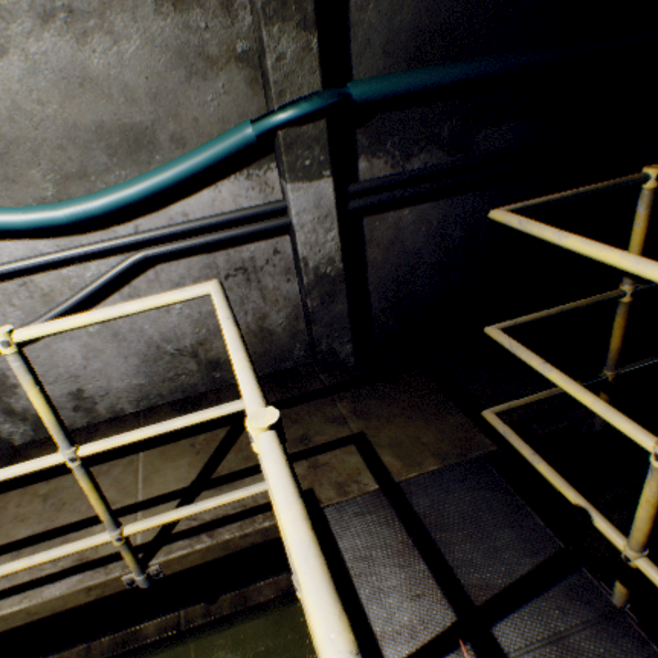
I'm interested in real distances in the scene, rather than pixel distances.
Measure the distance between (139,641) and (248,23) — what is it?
331 cm

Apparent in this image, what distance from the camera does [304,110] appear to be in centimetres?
259

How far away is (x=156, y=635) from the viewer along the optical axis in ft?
8.27

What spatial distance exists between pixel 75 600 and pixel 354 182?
108 inches

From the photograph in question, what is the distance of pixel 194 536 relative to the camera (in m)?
2.26

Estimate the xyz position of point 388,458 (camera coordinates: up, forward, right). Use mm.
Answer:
(-706, 2565, 318)

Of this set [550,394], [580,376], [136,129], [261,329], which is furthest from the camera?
[261,329]

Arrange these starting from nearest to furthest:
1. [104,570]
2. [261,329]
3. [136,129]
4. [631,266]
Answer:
[631,266] < [104,570] < [136,129] < [261,329]

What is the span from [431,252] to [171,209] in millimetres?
1757

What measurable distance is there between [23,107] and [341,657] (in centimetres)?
286

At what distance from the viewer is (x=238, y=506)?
2.40 m

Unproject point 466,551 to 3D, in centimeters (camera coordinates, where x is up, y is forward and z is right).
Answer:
(-96, 200, 59)

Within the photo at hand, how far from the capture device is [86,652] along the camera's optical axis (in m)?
2.48

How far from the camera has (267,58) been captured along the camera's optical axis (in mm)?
2542

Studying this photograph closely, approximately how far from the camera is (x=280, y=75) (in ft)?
8.51

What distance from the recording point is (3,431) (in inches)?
122

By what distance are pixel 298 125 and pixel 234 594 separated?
2645 mm

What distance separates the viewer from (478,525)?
2118 mm

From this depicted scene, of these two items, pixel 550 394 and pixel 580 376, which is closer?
pixel 550 394

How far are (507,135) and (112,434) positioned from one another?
3.23 metres

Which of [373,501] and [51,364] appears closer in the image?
[373,501]

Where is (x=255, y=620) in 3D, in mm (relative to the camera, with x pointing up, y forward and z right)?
(-1732, 2689, -436)

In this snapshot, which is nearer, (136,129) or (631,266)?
(631,266)
